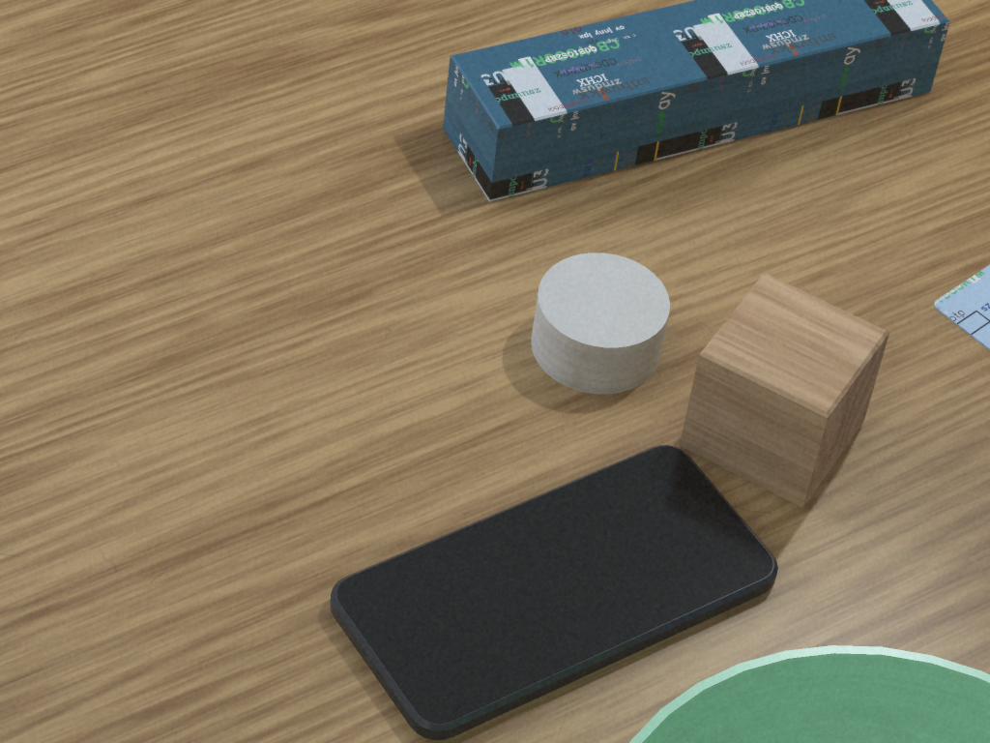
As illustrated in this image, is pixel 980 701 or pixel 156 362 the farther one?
pixel 156 362

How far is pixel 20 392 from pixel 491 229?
0.638 feet

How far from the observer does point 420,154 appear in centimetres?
103.9

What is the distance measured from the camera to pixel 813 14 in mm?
1059

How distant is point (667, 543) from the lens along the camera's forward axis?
90.4 centimetres

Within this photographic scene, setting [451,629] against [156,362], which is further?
[156,362]

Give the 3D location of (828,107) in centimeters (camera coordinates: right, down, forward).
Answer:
(13.5, -10.7, 107.1)

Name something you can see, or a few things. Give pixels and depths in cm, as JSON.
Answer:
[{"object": "box", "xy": [679, 83], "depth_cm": 102.2}, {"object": "cube", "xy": [782, 389], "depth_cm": 90.1}]

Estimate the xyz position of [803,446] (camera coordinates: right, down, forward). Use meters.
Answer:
(0.107, 0.026, 0.910)

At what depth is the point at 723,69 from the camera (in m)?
1.030

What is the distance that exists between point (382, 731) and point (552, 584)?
8.0 cm

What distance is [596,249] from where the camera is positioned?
101.1cm

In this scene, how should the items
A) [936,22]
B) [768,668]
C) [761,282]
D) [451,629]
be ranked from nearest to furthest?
[768,668], [451,629], [761,282], [936,22]

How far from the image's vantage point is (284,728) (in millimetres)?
847

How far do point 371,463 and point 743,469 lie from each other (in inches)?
5.19

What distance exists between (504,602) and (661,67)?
0.829ft

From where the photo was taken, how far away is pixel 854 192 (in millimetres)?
1047

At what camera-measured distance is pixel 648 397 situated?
96.1cm
